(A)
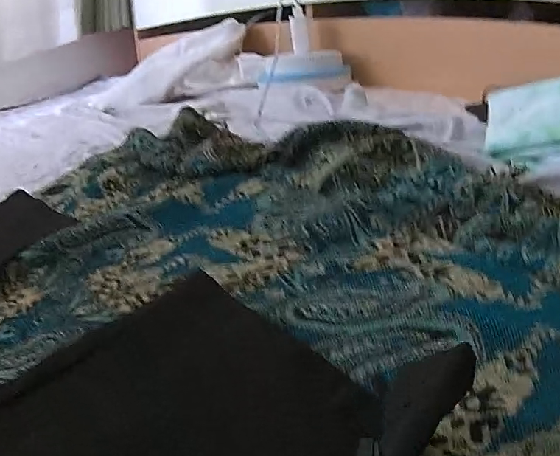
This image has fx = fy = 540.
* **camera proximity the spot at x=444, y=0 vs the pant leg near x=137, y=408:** The pant leg near x=137, y=408
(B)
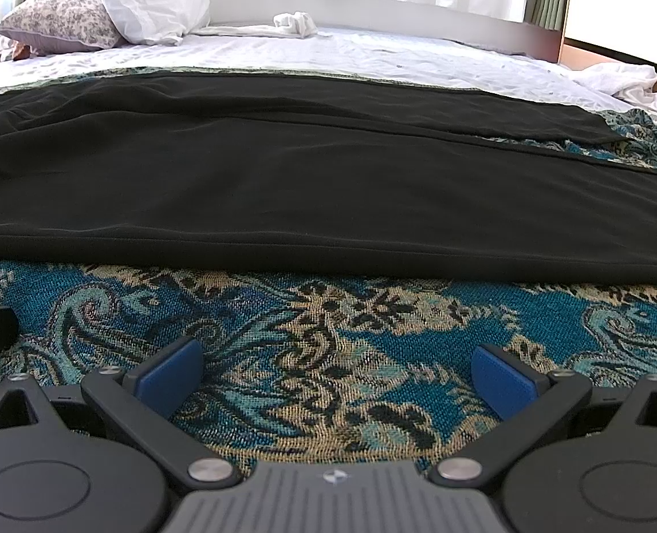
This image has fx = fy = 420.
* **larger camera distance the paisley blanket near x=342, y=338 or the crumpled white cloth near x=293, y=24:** The crumpled white cloth
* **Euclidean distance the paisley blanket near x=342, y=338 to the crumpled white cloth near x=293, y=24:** 1243mm
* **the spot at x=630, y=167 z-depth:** 362mm
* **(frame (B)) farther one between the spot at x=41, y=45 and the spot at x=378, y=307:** The spot at x=41, y=45
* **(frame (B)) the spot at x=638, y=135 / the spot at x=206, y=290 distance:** 658mm
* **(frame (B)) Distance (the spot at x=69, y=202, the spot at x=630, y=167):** 496mm
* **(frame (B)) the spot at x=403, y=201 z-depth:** 250mm
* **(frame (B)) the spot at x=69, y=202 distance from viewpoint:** 220mm
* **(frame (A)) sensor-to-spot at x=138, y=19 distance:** 1470mm
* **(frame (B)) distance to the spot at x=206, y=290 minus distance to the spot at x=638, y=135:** -336mm
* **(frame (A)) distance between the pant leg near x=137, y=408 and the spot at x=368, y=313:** 105mm
